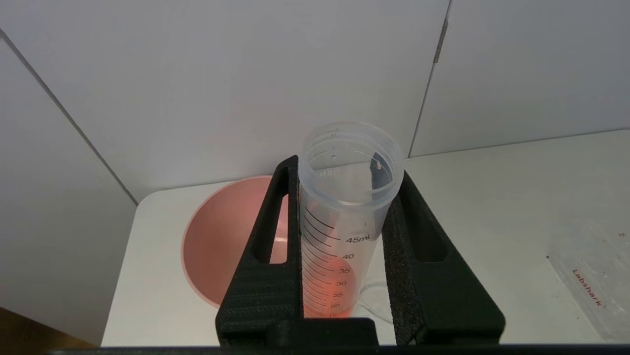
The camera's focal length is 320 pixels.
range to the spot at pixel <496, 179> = 44.1 cm.
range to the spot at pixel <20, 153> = 36.1 cm.
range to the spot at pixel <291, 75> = 33.7 cm.
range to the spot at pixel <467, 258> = 36.9 cm.
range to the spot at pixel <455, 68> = 36.2 cm.
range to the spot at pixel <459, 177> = 44.5 cm.
